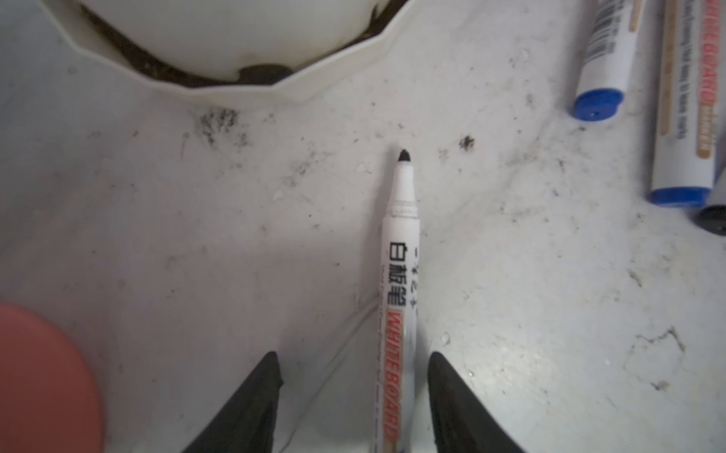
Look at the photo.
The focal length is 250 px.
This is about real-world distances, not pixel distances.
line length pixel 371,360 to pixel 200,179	0.094 meters
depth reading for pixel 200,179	0.100 meters
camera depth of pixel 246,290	0.099 meters
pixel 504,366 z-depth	0.099 meters
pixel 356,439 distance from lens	0.098 meters
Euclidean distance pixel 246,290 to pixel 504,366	0.104 meters
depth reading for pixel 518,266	0.100 meters
